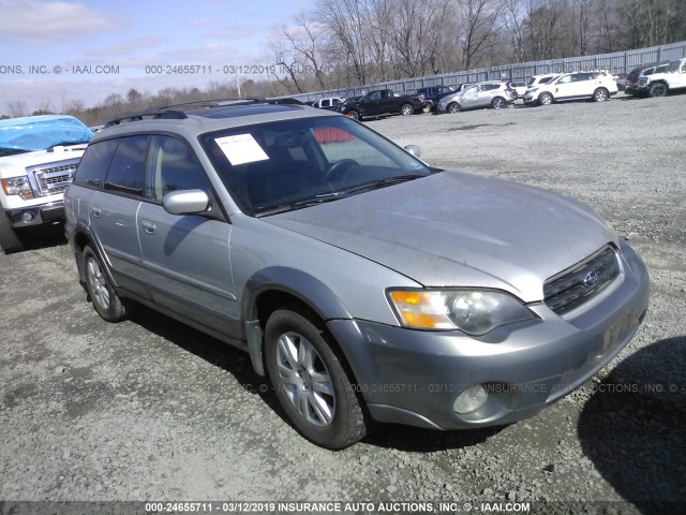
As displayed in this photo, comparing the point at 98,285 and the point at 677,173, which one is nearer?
the point at 98,285

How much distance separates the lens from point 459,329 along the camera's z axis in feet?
8.04

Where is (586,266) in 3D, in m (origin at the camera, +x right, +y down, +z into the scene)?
(1.21, 0.05, 2.84)

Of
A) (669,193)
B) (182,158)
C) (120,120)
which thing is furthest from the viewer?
(669,193)

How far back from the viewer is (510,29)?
72.1 m

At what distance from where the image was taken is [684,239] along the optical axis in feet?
18.1

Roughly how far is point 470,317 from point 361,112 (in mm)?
35067

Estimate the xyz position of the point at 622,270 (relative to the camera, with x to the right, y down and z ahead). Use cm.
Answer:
(148, 7, 305)

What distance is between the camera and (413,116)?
3522cm

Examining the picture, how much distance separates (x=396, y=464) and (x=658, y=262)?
3.42m

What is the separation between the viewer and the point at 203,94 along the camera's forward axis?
4031 centimetres

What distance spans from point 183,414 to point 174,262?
3.20ft

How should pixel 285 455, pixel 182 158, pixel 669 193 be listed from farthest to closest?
pixel 669 193 → pixel 182 158 → pixel 285 455

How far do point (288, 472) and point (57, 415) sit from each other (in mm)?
1793

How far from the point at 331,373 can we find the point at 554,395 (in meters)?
1.03

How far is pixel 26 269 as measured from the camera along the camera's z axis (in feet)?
25.6

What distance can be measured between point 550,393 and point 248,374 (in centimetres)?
217

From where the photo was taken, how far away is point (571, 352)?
2504mm

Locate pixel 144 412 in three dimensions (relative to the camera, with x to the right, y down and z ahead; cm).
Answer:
(-127, 99, 365)

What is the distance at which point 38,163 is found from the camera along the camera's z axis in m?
8.35

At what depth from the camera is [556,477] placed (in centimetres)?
265

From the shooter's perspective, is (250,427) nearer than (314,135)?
Yes
